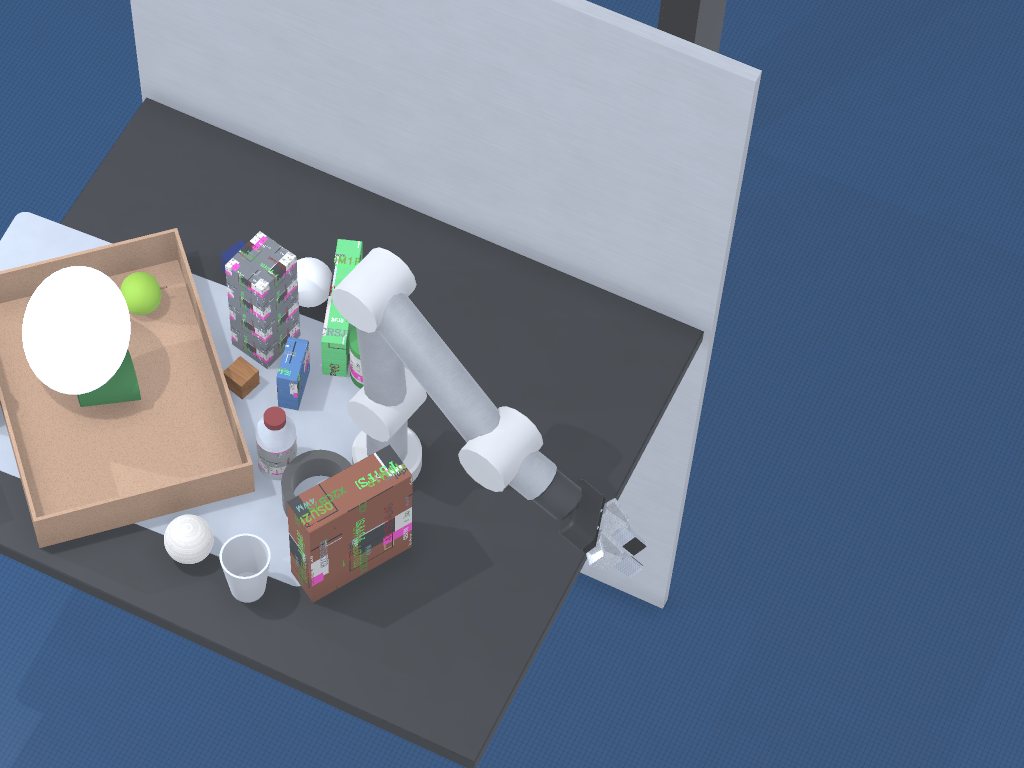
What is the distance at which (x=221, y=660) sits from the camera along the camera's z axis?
190.58 inches

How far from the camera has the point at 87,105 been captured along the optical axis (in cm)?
541.1

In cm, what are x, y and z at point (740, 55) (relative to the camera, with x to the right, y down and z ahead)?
(43.0, -61.8, 552.5)

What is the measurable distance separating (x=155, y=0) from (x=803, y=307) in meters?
1.558

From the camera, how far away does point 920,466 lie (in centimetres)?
507.8

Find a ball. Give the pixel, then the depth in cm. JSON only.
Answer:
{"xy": [188, 539], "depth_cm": 389.6}

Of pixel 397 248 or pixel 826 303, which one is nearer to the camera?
pixel 397 248

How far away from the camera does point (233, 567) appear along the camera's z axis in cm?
391.6

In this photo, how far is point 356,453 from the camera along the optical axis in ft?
13.140

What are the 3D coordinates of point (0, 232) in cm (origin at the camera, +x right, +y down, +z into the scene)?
(-91.7, -27.2, 526.0)

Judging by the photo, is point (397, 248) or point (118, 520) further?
point (397, 248)

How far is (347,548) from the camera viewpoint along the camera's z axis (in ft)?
12.654

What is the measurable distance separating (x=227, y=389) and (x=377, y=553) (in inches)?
12.30

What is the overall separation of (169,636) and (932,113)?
5.728 feet

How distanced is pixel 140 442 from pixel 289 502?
35.3cm

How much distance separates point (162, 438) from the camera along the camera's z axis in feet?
13.265

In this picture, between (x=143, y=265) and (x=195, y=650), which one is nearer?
(x=143, y=265)

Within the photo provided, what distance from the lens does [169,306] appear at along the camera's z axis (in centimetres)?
415.4
